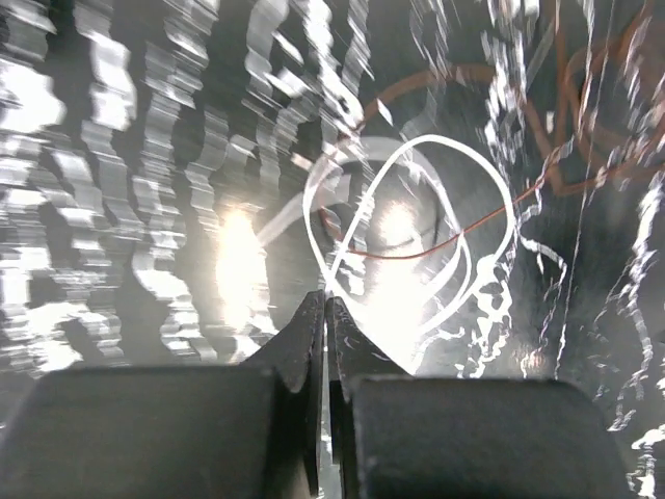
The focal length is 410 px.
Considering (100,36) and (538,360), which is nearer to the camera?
(100,36)

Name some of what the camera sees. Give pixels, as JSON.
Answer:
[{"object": "white cable", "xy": [508, 224]}, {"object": "thin red cable", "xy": [416, 254]}]

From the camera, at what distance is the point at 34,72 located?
0.251m

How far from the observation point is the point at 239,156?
0.259 metres

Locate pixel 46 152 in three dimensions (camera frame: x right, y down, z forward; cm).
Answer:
(-18.6, -6.5, 25.8)

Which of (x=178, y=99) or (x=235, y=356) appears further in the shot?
(x=235, y=356)

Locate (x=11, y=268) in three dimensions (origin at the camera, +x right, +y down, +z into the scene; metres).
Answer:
(-0.217, 0.010, 0.270)

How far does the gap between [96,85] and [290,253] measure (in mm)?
161

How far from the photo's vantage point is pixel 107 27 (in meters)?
0.247

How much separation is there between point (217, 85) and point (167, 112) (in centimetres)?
3.6

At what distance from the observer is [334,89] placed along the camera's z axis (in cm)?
25.2

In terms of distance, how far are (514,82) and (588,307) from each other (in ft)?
0.515

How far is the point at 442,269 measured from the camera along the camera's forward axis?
269 mm

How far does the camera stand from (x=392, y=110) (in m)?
0.254

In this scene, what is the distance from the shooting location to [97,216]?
0.265m

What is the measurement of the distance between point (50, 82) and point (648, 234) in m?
0.398

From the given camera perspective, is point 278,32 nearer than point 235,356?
Yes

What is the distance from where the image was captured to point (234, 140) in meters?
0.257
